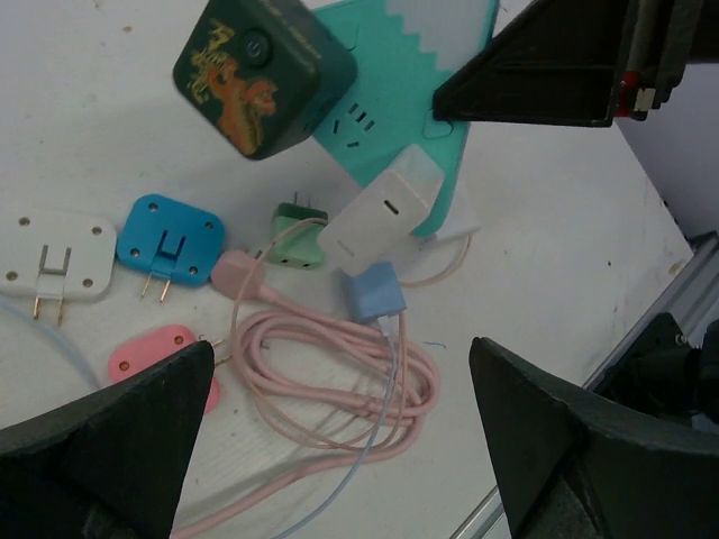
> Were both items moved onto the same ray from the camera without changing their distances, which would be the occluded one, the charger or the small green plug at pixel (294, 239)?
the small green plug
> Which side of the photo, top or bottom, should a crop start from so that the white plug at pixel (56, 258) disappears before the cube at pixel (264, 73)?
bottom
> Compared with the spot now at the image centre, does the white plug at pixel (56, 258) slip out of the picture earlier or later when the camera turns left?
later
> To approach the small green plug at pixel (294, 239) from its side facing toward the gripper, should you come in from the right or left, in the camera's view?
right
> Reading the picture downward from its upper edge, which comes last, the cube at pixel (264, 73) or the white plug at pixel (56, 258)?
the white plug
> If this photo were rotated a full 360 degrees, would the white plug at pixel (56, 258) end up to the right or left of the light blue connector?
left
